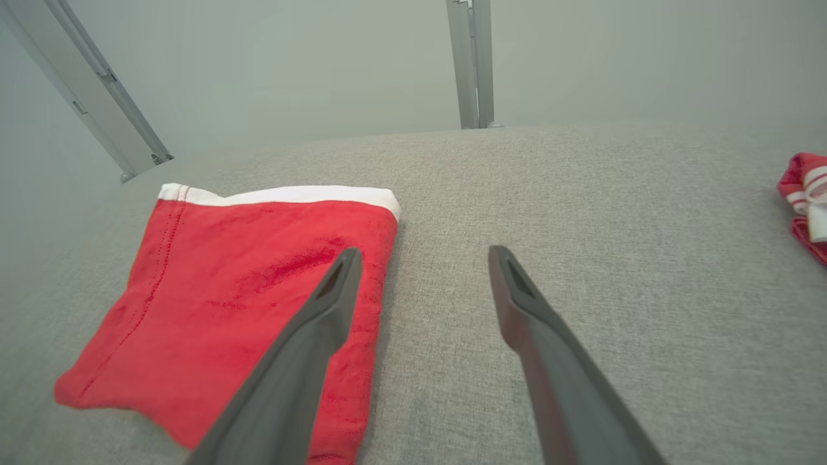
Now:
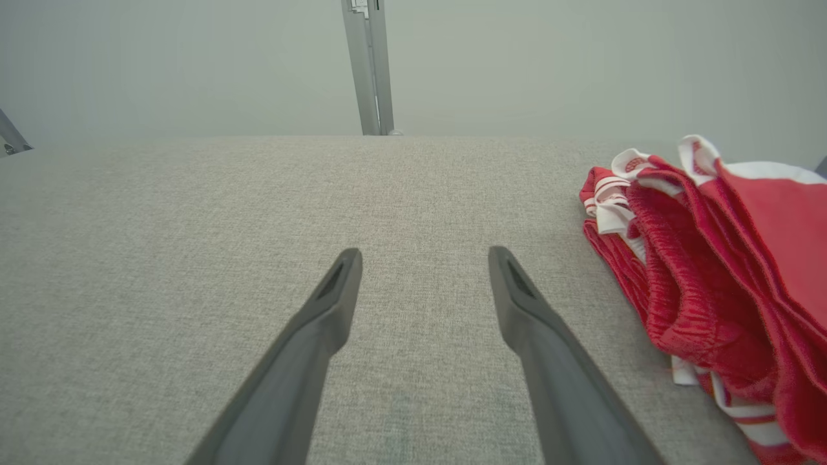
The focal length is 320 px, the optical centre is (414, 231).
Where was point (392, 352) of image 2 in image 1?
hidden
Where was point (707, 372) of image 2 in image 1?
out of view
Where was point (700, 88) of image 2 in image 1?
out of view
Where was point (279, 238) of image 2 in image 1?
[425, 237]
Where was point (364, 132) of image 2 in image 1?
[463, 125]
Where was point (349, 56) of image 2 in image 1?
[451, 49]
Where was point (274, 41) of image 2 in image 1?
[377, 42]
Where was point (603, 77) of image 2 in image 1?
[752, 45]
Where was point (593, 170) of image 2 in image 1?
[798, 157]
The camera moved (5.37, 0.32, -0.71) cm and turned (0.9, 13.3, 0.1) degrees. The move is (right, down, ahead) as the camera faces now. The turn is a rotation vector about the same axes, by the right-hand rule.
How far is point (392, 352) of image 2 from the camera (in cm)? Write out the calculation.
In image 1: hidden, so can't triangulate
Estimated depth ≈ 16.7 cm
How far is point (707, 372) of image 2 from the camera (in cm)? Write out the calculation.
In image 1: out of view, so can't triangulate
Estimated depth ≈ 14.6 cm
